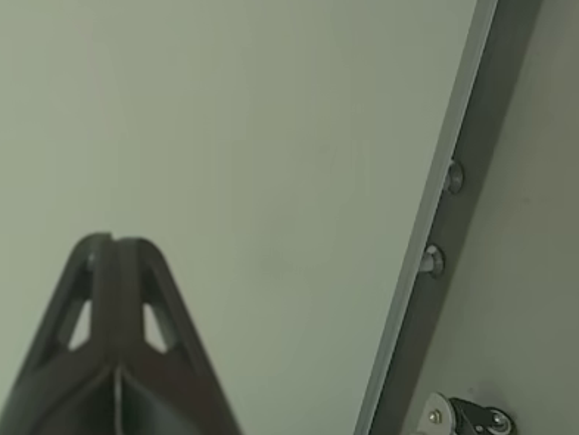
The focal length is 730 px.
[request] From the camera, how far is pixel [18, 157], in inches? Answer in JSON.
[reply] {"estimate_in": 25.4}
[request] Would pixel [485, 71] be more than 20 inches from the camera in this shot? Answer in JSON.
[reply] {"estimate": true}
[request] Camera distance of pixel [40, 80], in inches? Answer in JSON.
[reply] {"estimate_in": 24.2}
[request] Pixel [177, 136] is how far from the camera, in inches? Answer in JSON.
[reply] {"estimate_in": 27.2}
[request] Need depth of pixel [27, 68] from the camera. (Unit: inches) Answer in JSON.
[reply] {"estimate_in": 23.8}
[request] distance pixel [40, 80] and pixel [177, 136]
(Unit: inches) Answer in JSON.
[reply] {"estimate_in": 5.6}
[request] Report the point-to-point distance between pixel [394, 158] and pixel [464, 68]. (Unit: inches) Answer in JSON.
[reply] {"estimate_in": 4.2}
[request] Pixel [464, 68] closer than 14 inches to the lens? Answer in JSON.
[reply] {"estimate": false}
